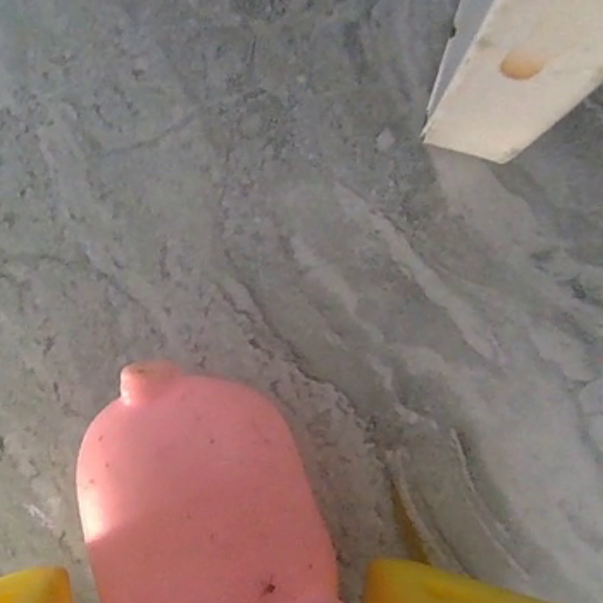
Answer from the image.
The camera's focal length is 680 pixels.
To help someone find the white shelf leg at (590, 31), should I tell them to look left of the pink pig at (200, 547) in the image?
no
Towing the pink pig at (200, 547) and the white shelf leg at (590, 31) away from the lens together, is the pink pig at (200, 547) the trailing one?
no
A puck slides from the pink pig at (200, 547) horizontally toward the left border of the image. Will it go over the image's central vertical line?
no
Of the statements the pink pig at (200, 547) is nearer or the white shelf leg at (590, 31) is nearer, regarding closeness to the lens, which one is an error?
the pink pig is nearer
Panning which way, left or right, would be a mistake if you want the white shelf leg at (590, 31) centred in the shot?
left
